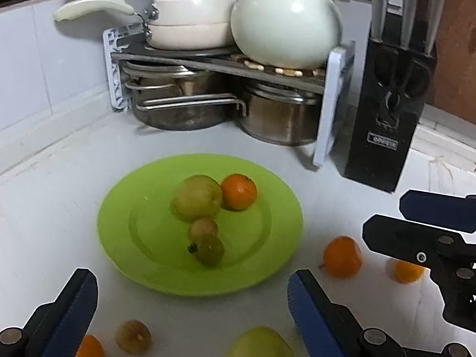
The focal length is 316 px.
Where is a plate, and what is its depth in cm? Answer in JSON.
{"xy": [124, 249], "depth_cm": 30.1}
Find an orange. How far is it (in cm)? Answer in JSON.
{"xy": [88, 356], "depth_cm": 20.1}
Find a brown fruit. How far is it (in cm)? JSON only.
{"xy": [133, 336], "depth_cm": 21.8}
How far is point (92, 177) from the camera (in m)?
0.429
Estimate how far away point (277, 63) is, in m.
0.375
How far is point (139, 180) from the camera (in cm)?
38.9
